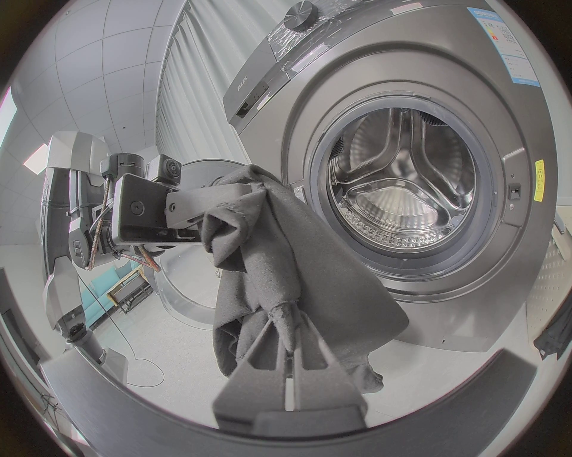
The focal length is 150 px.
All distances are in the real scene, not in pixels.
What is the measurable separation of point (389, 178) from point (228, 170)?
46.8 cm

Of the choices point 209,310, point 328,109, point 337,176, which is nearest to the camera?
point 328,109

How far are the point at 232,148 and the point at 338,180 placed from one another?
98.2cm

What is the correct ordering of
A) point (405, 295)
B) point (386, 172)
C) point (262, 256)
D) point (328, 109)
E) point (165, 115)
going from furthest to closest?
point (165, 115)
point (386, 172)
point (405, 295)
point (328, 109)
point (262, 256)

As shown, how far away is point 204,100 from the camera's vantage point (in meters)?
1.04

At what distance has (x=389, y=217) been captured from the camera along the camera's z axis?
49.1cm

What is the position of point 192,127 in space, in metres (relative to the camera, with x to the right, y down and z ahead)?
(-1.076, -1.169, 1.411)

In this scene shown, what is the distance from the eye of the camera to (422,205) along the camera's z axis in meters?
0.40

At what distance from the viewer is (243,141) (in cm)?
35.5

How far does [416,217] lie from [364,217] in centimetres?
18.7

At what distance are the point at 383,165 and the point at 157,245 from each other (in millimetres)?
560

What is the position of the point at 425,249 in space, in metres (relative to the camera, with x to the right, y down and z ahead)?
(0.297, 0.045, 0.259)

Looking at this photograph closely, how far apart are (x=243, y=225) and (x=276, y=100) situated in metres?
0.28

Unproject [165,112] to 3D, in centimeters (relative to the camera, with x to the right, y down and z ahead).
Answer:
(-205.4, -198.9, 180.1)

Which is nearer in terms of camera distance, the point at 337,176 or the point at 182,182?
the point at 182,182

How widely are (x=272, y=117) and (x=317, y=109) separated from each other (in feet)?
0.31

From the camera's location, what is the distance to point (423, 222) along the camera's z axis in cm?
41.5

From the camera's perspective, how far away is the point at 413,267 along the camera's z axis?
0.25 meters

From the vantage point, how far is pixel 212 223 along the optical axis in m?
0.09

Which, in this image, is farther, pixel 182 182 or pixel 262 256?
pixel 182 182

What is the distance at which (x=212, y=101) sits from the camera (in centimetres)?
99.1

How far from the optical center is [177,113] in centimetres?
151.4

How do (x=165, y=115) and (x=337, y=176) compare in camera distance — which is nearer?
(x=337, y=176)
